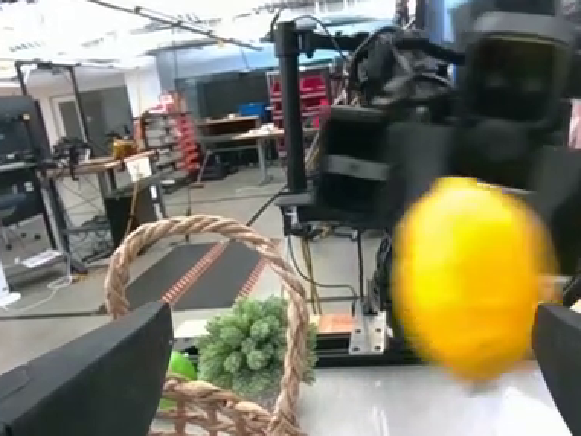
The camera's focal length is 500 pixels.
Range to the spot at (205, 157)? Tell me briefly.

From the lens, the spot at (205, 157) is about 546 centimeters away.

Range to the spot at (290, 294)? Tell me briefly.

From the lens, the spot at (290, 294) is about 28 centimeters away.

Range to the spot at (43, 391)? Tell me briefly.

From the lens, the spot at (43, 391) is about 7 centimeters away.

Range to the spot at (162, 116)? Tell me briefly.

From the lens, the spot at (162, 116) is about 533 centimeters away.

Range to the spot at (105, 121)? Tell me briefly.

From the lens, the spot at (105, 121) is about 519 centimeters away.

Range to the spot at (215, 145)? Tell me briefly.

From the lens, the spot at (215, 145) is about 546 centimeters away.

